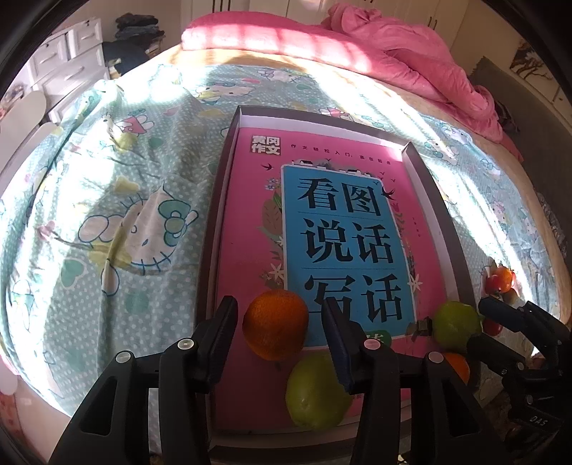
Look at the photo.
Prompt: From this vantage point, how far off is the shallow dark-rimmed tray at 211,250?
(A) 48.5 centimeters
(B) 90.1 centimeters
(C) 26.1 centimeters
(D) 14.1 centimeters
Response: (D) 14.1 centimeters

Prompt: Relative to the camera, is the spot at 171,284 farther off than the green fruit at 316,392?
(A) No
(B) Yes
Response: (B) Yes

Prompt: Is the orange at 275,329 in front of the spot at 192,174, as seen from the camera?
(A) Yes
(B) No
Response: (A) Yes

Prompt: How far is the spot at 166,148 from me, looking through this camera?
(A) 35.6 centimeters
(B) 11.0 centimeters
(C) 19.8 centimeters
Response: (C) 19.8 centimeters

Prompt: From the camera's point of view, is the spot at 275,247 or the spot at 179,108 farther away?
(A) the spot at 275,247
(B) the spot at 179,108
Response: (B) the spot at 179,108

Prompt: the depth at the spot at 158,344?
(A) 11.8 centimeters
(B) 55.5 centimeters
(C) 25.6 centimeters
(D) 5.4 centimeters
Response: (A) 11.8 centimeters

